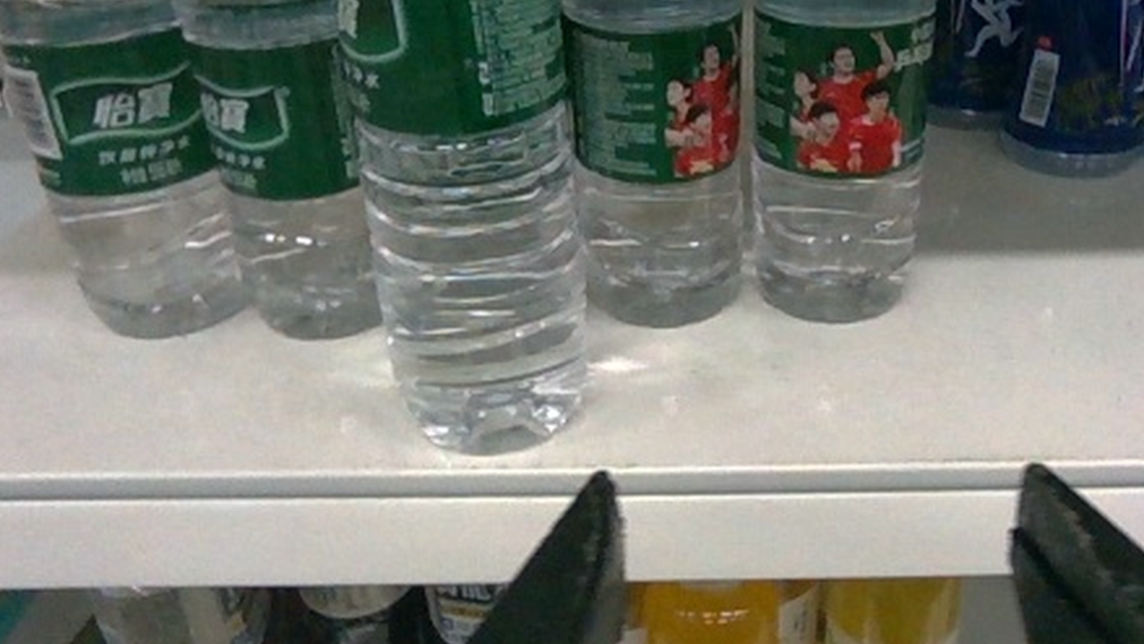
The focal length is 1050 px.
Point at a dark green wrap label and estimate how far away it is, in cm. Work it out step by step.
Position in the image: (459, 35)
Edge pixels: (343, 37), (556, 20)
Size in pixels = sqrt((556 - 343)^2 + (37 - 20)^2) = 214 px
Physical size: about 5.5 cm
Distance from the camera = focal length * physical size / size in pixels = 1050 * 5.5 / 214 = 27.0 cm
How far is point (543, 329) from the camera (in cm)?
32.0
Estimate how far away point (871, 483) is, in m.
0.327
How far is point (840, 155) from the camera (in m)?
0.359
